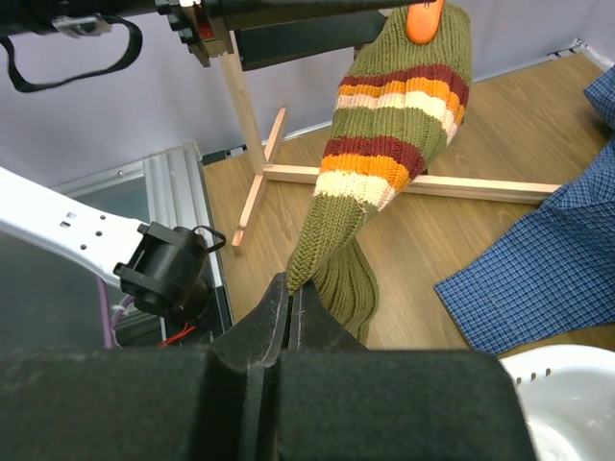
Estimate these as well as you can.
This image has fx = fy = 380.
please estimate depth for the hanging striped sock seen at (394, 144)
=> 5.7 in
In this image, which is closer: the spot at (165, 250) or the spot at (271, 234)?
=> the spot at (165, 250)
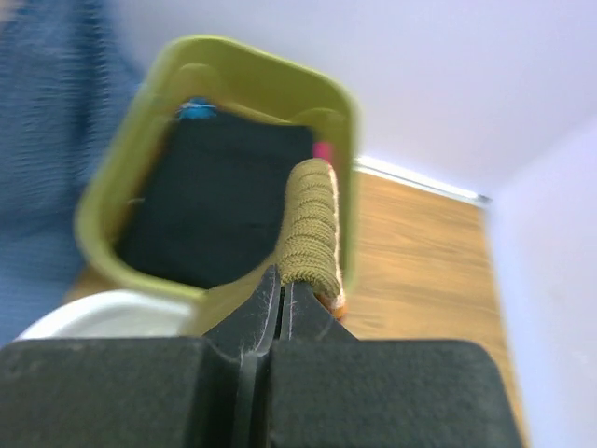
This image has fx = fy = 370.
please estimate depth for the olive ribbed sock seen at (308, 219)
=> 5.4 in
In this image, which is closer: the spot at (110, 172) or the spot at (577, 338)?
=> the spot at (110, 172)
